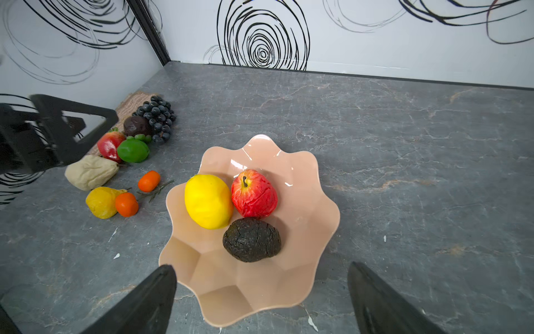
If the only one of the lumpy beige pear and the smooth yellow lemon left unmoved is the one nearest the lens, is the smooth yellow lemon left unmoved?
Yes

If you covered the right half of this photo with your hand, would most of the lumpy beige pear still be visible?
Yes

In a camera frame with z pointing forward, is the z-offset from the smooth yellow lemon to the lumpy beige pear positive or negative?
Positive

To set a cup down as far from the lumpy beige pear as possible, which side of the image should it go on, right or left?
Right

